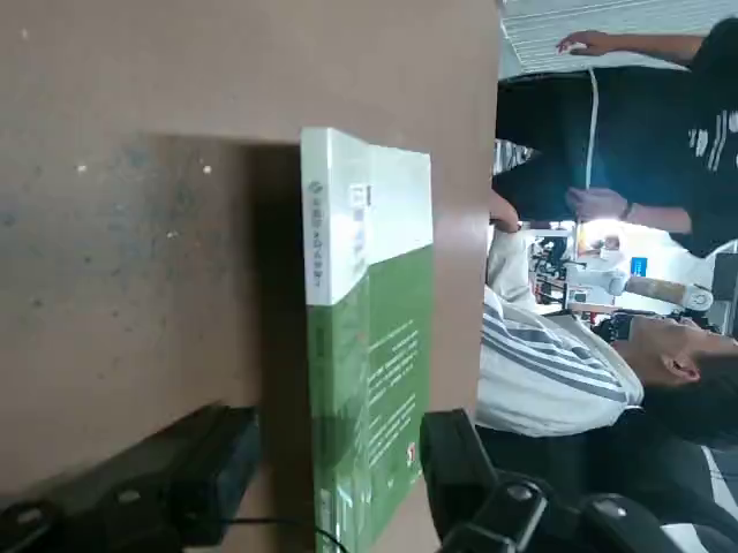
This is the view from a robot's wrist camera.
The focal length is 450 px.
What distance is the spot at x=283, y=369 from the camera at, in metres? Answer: Depth: 0.206 metres.
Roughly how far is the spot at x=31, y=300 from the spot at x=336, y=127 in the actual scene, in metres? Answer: Looks like 0.159 metres.
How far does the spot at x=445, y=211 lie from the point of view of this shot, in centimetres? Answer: It's about 41.0 centimetres away.
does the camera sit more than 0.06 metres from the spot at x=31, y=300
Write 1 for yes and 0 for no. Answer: 1
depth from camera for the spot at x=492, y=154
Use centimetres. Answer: Depth: 57.2 centimetres.
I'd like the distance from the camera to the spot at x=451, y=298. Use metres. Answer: It's 0.454 metres away.
